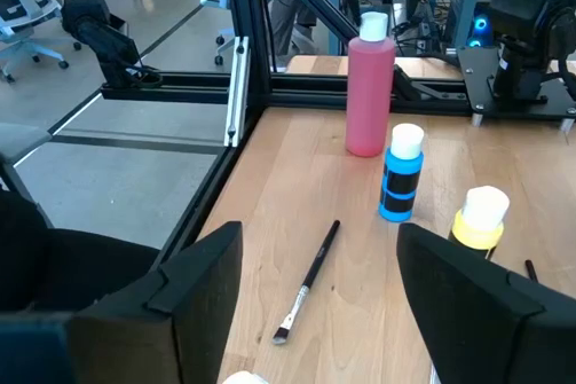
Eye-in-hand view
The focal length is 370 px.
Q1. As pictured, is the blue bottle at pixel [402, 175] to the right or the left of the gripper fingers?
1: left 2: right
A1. 2

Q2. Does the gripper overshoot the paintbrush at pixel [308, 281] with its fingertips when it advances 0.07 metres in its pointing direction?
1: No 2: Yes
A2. 1

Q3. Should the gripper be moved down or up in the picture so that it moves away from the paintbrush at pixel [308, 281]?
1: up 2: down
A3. 1

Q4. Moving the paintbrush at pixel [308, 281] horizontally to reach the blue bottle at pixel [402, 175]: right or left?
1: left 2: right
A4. 2

